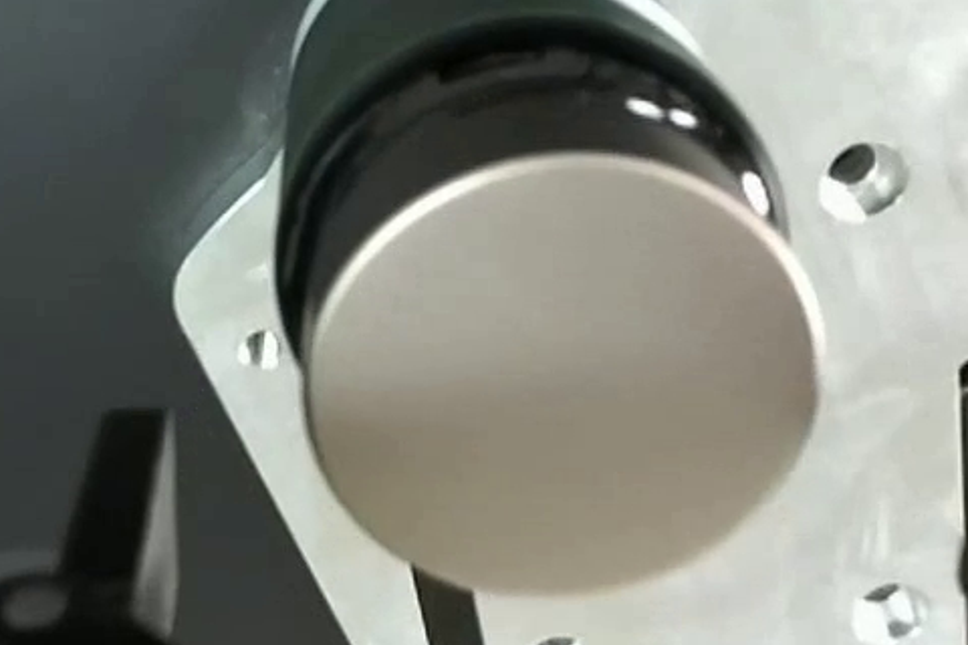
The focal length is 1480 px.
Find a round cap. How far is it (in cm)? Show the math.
Location: (567, 321)
Opposite edges: (305, 370), (817, 370)
Size in pixels = 817 − 305 = 512 px
Actual size ≈ 5.3 cm
Depth = focal length × actual size / size in pixels = 1480 × 5.3 / 512 = 15.3 cm
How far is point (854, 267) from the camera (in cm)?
27.2
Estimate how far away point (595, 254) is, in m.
0.150
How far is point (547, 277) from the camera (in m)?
0.151
